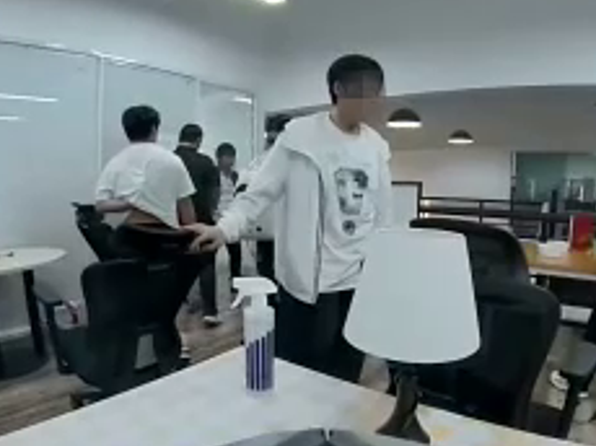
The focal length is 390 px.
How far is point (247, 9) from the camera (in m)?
4.213
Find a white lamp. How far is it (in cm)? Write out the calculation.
Position in the image: (415, 296)
Edge pixels: (345, 335), (478, 335)
Apparent size = 478 - 345 = 133 px
Physical size: about 19.3 cm
Distance = focal length * physical size / apparent size = 390 * 19.3 / 133 = 56.6 cm
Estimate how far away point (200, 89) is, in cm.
391.7
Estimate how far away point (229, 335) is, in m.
2.924
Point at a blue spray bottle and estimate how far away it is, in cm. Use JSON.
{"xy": [257, 328], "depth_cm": 75.4}
